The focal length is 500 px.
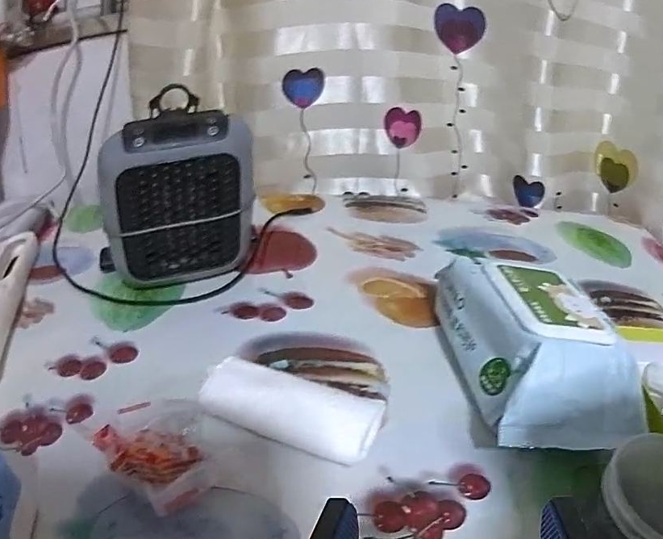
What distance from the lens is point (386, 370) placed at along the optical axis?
0.32m

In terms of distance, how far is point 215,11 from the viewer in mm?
493

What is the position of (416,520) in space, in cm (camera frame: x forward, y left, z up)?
(22.3, -4.0, -12.5)

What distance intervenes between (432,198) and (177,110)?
337mm

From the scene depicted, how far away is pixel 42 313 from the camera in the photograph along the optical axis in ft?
1.22

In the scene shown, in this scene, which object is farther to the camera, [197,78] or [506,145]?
[506,145]

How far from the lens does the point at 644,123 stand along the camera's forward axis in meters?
0.56

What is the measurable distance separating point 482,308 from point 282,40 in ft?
1.24

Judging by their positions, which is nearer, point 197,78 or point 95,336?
point 95,336

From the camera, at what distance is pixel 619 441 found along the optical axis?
230 mm

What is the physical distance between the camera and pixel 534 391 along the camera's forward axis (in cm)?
23.8

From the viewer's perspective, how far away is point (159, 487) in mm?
211

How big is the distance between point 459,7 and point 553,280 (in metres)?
0.39

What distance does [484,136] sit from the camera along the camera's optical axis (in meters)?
0.60

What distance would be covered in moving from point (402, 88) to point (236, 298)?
0.32m

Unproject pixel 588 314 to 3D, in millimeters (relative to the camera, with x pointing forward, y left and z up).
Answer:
(275, -156, -23)

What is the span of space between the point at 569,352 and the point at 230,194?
261mm

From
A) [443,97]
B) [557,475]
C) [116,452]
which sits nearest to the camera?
[116,452]

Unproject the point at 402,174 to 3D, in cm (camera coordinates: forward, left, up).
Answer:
(59.8, -8.2, 11.7)

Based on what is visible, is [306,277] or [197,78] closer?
[306,277]

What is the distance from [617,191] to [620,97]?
147mm

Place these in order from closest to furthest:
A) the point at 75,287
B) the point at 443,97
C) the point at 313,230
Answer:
the point at 75,287
the point at 313,230
the point at 443,97

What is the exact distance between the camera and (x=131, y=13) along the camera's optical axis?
47.1 cm
